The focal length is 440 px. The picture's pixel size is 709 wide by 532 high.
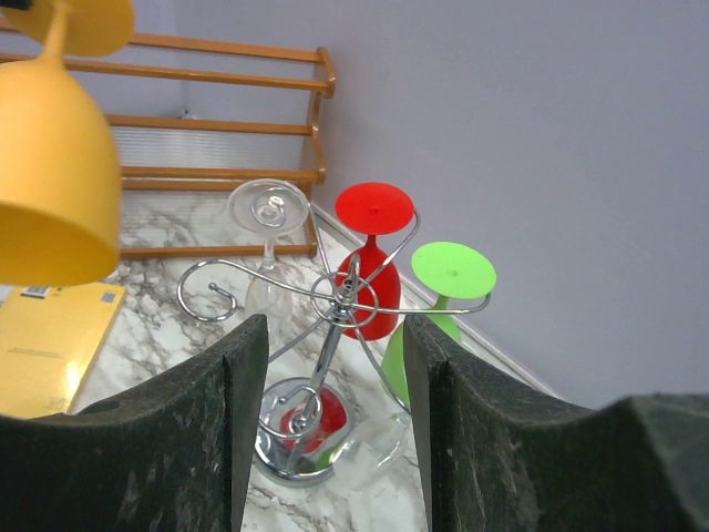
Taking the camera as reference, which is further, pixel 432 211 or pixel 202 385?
pixel 432 211

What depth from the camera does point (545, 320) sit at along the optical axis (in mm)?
679

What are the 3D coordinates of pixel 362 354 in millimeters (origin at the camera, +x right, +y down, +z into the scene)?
(10, 138, 702)

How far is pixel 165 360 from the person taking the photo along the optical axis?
62.5cm

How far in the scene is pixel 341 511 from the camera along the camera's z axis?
21.68 inches

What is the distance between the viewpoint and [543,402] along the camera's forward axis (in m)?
0.07

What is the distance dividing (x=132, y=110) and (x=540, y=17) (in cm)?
77.9

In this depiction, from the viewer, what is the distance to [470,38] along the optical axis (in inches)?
21.30

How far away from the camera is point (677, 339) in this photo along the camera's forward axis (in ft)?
1.84

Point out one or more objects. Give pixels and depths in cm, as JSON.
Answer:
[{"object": "rack", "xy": [291, 439], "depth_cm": 56.1}, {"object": "yellow bowl", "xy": [50, 178], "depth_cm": 17.2}]

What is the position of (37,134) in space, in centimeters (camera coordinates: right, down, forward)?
(-13.0, -5.4, 17.5)

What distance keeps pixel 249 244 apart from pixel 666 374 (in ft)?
2.23

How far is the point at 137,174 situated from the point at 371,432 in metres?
0.51

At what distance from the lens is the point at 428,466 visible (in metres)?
0.11

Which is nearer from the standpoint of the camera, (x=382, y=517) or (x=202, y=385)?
(x=202, y=385)

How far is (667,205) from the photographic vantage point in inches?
19.35

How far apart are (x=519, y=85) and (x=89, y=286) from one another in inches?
26.34

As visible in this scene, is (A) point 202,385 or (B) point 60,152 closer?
(A) point 202,385
